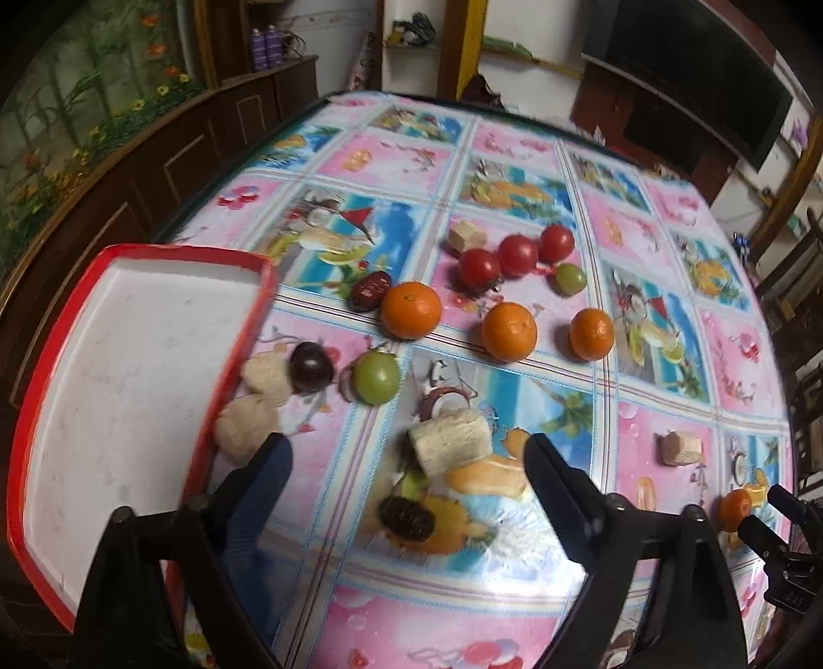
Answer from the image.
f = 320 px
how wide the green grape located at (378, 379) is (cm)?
~2.6 cm
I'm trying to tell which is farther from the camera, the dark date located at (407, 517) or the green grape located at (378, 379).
the green grape
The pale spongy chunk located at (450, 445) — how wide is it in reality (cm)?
~3.7 cm
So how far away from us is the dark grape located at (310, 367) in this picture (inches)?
~6.2 in
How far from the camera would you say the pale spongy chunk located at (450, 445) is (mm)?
~138 mm
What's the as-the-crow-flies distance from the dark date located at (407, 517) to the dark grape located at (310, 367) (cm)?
~8.8 cm
